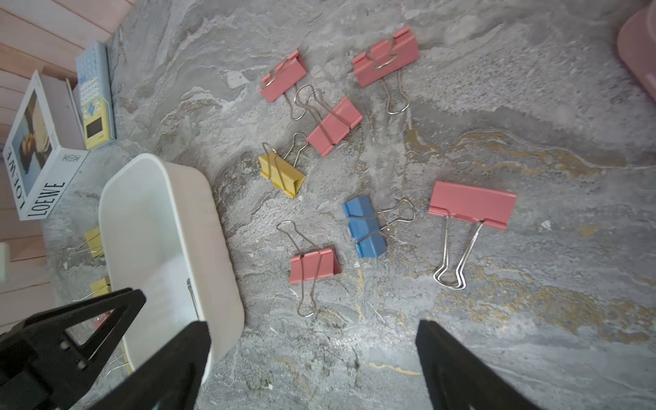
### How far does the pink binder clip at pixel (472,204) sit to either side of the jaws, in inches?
right by 4.6 inches

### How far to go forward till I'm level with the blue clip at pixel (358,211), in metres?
0.116 metres

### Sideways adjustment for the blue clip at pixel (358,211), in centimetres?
right by 3.7 centimetres

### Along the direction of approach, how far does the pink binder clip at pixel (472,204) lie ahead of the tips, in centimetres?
9.0 centimetres

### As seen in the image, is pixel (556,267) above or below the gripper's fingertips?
above

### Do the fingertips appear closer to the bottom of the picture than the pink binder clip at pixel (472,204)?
yes

